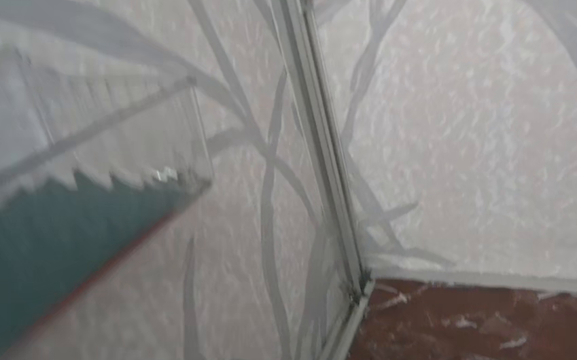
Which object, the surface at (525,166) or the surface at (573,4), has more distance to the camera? The surface at (525,166).
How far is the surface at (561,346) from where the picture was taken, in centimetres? 45.0 centimeters.
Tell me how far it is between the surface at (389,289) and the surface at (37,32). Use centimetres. 46.8 centimeters.
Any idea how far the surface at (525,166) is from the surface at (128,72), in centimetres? 42.1 centimeters.
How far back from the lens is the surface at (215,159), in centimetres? 43.7 centimeters.
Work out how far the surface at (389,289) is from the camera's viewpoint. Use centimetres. 60.1 centimeters.
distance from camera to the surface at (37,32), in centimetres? 30.0 centimeters.
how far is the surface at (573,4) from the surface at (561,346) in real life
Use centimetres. 32.9 centimeters.
